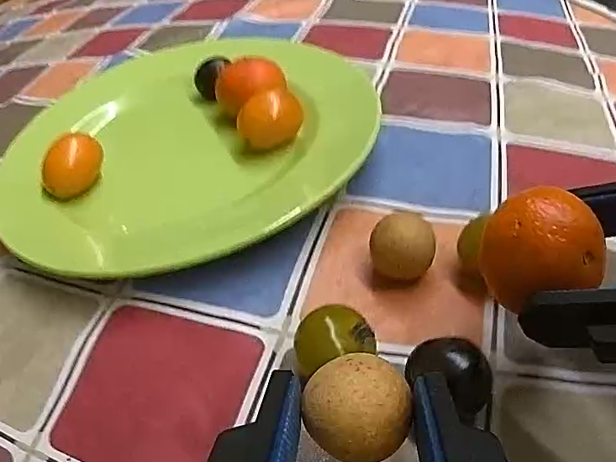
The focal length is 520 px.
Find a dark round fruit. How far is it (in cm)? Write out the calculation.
Position in the image: (453, 358)
Endpoints: (417, 347), (490, 398)
Apparent size = sqrt((490 - 417)^2 + (398 - 347)^2) = 89 px
Actual size: about 2.8 cm
Distance = focal length * actual size / apparent size = 520 * 2.8 / 89 = 16.4 cm
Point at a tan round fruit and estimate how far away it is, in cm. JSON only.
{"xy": [355, 403], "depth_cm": 11.6}
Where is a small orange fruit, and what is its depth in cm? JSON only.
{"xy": [541, 243], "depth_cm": 13.7}
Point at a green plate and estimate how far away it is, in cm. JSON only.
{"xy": [182, 194], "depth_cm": 24.0}
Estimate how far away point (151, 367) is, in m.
0.18
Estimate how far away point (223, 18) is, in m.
0.43
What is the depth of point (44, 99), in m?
0.34
